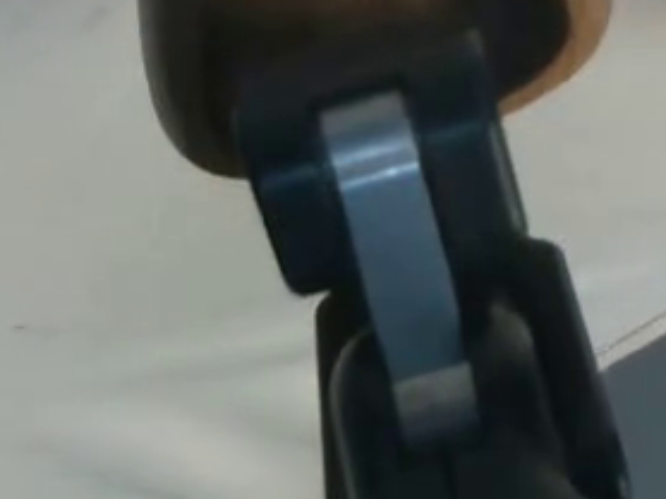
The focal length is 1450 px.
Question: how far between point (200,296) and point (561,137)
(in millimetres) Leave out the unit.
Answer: 125

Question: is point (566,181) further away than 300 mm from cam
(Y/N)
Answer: Y

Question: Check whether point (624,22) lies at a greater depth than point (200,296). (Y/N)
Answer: N

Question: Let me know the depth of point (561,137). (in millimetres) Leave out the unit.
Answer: 462

